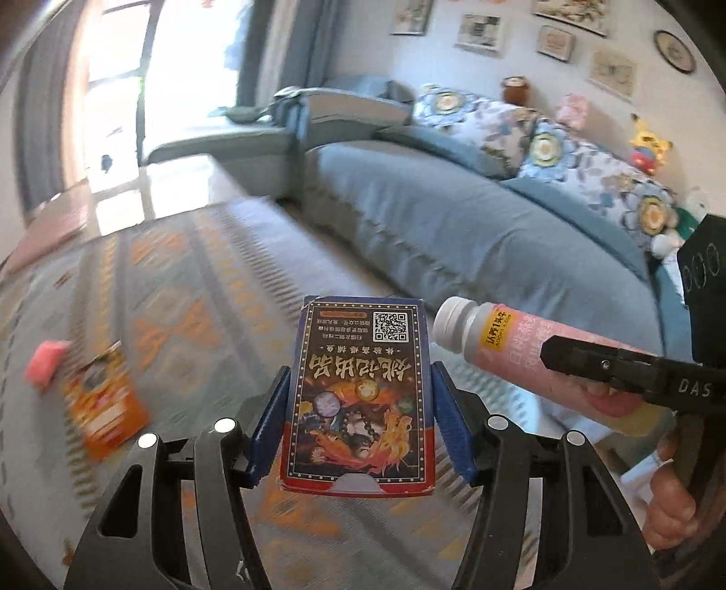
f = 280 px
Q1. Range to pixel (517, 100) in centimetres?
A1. 103.5 cm.

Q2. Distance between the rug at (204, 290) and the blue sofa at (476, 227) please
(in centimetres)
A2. 67.4 cm.

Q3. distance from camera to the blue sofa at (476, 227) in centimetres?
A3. 70.4 cm.

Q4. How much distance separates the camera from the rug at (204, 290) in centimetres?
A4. 29.7 cm.

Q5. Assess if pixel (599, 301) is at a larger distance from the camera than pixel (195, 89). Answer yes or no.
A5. No.

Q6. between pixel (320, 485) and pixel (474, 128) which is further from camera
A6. Pixel (474, 128).

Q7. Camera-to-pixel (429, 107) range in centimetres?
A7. 120.2 cm.

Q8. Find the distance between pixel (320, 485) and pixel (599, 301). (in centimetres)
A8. 73.3 cm.

